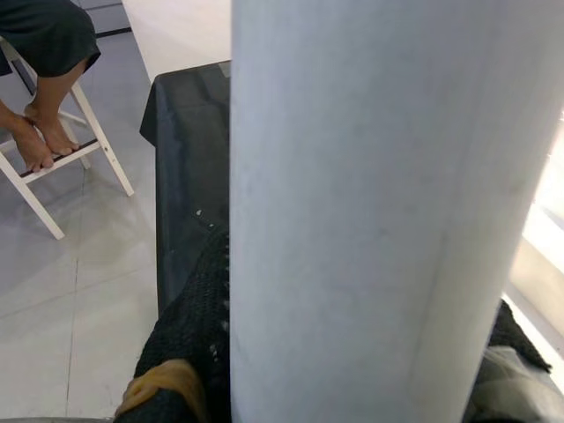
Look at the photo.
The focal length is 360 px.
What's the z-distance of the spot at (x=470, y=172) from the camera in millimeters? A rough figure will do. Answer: approximately 44 millimeters
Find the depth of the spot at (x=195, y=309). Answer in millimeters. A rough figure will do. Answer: approximately 65 millimeters
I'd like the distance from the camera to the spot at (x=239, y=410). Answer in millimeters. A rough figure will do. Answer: approximately 63 millimeters
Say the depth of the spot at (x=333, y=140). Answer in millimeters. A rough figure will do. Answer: approximately 44 millimeters
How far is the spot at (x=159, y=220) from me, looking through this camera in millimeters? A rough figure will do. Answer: approximately 287 millimeters
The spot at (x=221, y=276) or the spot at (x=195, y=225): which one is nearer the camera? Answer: the spot at (x=221, y=276)
